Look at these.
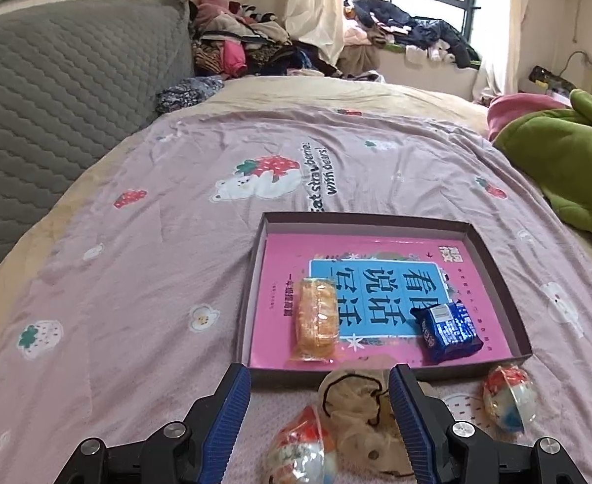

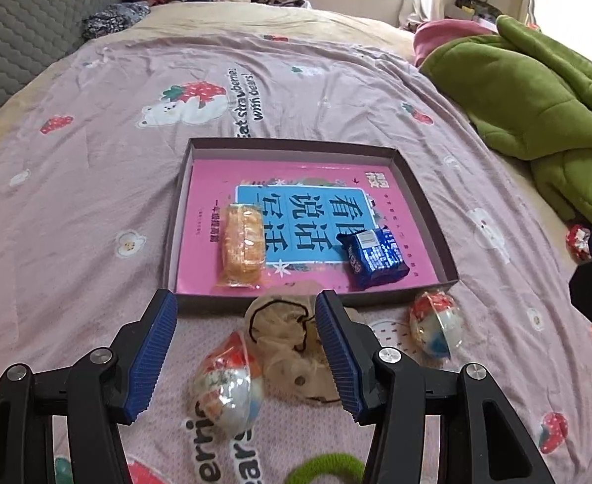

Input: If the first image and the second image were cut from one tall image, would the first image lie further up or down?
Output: Up.
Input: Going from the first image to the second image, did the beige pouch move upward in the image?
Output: Yes.
